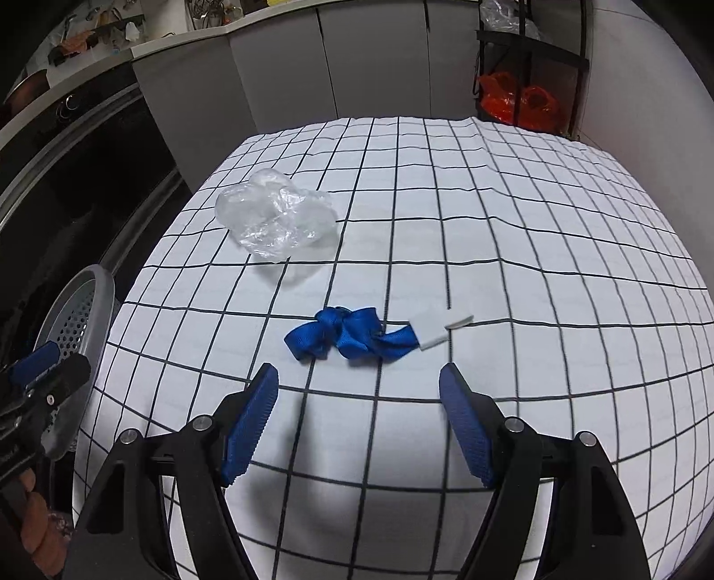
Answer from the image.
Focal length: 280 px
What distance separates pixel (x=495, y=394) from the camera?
about 129 mm
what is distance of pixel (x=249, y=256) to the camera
about 216 mm
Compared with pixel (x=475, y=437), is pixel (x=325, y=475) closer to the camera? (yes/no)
no
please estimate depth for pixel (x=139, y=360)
about 171 mm
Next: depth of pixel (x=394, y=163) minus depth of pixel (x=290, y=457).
about 144 mm
